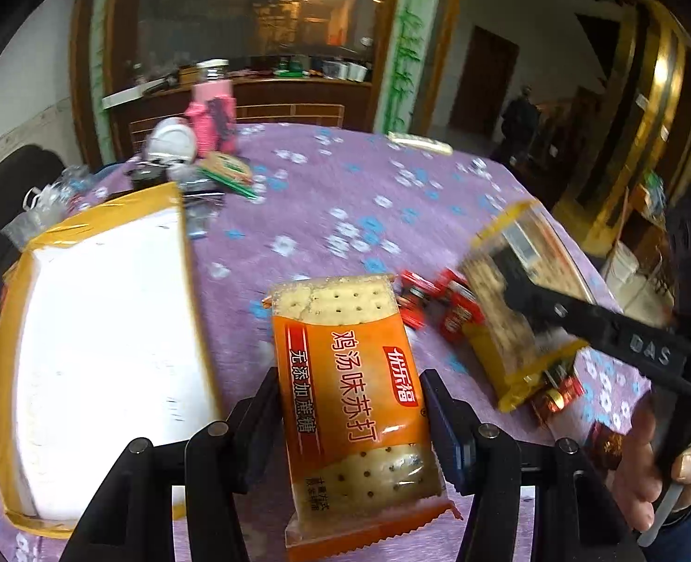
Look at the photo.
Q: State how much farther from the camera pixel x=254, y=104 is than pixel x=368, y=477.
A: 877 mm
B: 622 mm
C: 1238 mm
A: A
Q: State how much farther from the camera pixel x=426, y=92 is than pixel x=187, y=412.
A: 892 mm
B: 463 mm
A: A
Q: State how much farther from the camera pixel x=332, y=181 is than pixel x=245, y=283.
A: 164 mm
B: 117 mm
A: A
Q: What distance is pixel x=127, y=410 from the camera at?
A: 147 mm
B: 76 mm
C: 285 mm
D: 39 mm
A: A
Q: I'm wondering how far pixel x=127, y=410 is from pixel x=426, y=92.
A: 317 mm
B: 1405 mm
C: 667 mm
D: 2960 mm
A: B
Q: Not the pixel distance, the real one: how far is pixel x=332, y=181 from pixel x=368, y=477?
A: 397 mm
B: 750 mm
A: A
